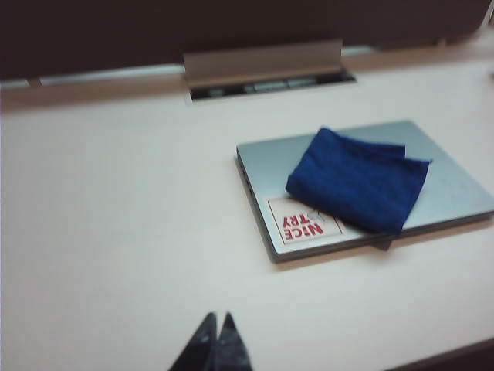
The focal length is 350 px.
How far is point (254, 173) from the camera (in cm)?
51.6
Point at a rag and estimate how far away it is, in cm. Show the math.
Position in the image: (356, 179)
Edge pixels: (305, 152), (415, 202)
Apparent size = sqrt((415 - 305)**2 + (202 - 152)**2) = 121 px
Actual size ~ 16.2 cm
Depth = focal length * actual size / apparent size = 350 * 16.2 / 121 = 46.9 cm
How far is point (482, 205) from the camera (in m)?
0.48
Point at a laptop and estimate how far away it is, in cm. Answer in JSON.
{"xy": [455, 181], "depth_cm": 51.2}
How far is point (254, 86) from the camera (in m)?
0.77
